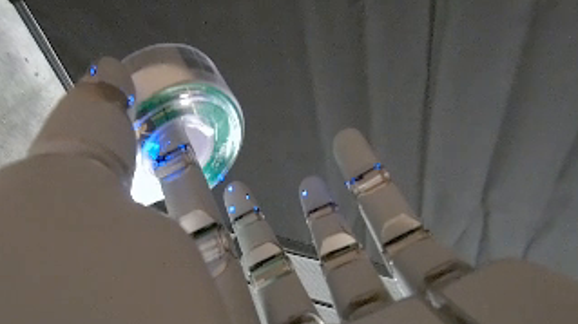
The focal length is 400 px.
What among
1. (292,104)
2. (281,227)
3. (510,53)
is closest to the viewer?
(510,53)

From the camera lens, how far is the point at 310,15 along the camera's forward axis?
595 millimetres

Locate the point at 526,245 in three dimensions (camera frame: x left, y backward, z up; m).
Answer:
(-0.367, -0.660, -0.124)

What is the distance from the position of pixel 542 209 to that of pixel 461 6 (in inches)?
11.65

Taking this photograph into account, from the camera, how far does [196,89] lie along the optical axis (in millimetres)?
146

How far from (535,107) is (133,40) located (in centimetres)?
63.4

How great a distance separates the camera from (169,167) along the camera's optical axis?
0.143 meters

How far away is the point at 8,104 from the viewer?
0.839 metres

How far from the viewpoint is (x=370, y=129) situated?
2.156ft

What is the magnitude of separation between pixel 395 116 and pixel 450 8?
0.487 ft

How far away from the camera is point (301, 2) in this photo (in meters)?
0.591

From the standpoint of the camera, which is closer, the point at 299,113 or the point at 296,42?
the point at 296,42

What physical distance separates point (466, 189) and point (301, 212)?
31.3 cm

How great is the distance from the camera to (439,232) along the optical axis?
715mm

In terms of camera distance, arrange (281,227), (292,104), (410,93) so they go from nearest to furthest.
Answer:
(410,93) → (292,104) → (281,227)

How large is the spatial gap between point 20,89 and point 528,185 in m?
0.977

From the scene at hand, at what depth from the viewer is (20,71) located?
86.5 centimetres

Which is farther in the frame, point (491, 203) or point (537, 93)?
point (491, 203)

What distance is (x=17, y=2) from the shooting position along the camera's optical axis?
0.806 meters

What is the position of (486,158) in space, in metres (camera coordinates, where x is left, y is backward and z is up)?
(-0.274, -0.608, -0.001)

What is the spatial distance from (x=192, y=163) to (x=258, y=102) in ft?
1.894

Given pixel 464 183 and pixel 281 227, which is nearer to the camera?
pixel 464 183

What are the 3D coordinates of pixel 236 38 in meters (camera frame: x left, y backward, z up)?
(0.086, -0.661, 0.171)
